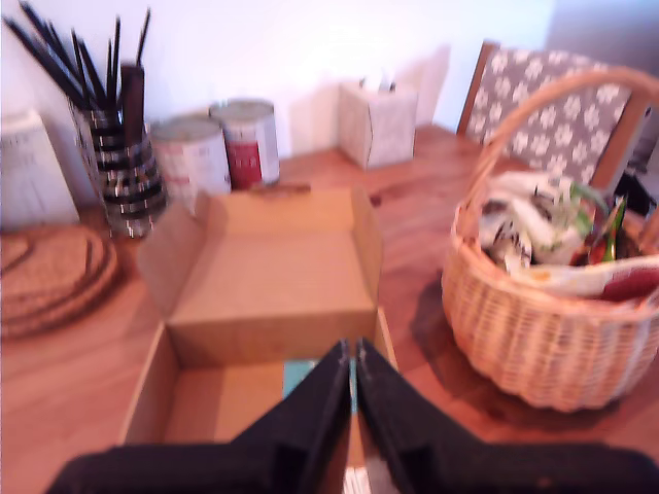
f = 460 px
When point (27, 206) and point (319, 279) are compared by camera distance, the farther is point (27, 206).
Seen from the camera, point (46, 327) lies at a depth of 0.492 metres.
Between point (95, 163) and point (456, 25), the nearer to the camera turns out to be point (95, 163).
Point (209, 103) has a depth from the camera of 0.734 metres.
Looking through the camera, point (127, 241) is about 0.628 metres away.
